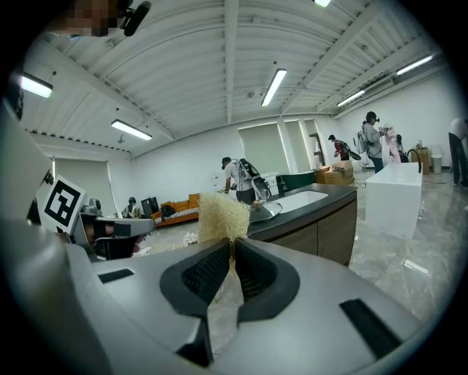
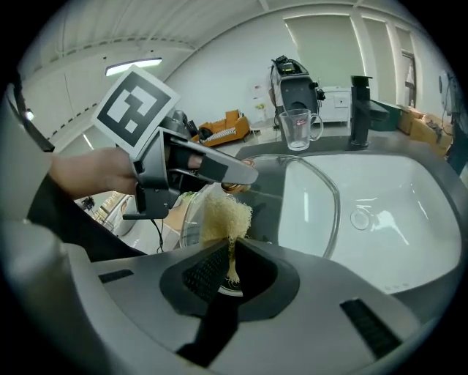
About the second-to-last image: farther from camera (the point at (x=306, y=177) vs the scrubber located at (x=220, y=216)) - The point at (x=306, y=177).
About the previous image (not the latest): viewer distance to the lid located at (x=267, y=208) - 2.4 ft.
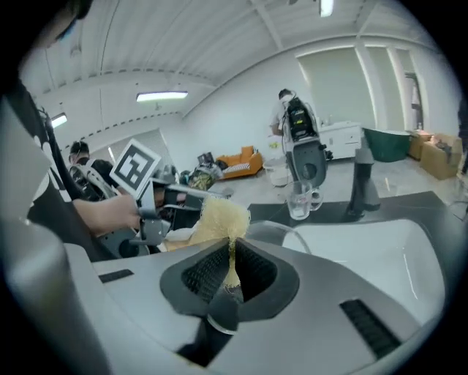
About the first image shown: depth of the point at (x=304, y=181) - 9.9 ft.
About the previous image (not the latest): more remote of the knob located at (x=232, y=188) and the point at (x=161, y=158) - The knob located at (x=232, y=188).
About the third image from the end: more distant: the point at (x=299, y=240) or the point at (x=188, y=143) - The point at (x=188, y=143).
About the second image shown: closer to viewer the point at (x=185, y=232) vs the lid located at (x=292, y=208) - The lid located at (x=292, y=208).
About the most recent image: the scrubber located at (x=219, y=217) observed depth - 0.4 ft.
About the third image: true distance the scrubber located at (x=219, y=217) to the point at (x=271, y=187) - 6.9 ft.
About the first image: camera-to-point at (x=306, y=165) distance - 12.3 ft.
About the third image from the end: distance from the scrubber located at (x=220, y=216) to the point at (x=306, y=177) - 12.1 ft.
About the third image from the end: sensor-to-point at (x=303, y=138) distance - 12.2 ft.
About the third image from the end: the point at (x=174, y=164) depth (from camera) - 11.2 ft.
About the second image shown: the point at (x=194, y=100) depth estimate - 9.0 ft.
